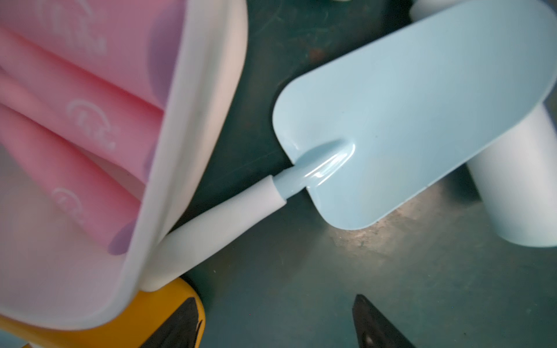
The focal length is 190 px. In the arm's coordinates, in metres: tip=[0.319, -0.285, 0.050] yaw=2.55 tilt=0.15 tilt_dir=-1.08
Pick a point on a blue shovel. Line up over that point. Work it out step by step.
Blue shovel: at (406, 120)
Going straight down, the gripper lands at: (283, 240)
Gap right in the picture ≈ 0.054 m
Gap up in the picture ≈ 0.074 m
Picture right, in the arm's axes = (cos(yaw), sin(yaw)) = (cos(2.55), sin(2.55)) = (-0.830, 0.558)
Picture up, in the arm's axes = (-sin(yaw), cos(yaw)) = (-0.558, -0.830)
Move = gap right × picture right + gap up × picture up = 0.054 × (-0.830, 0.558) + 0.074 × (-0.558, -0.830) = (-0.086, -0.031) m
New position = tip + move = (0.319, -0.285) + (-0.086, -0.031) = (0.233, -0.316) m
Distance to move = √((-0.086)² + (-0.031)²) = 0.091 m
Lined up already (within 0.02 m)? 0.091 ≥ 0.02, so no
